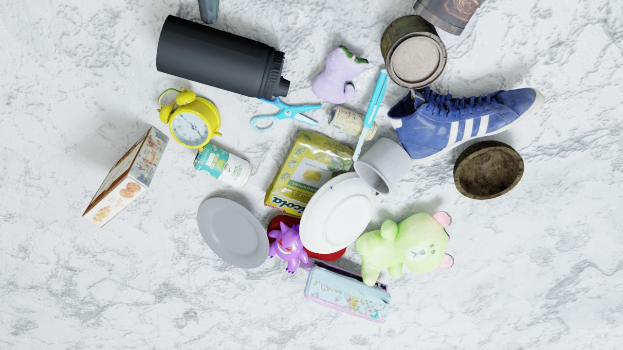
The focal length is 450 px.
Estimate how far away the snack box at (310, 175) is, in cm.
85.5
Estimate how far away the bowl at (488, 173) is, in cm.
82.0
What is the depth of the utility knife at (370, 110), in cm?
75.5
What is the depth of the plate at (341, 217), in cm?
85.6
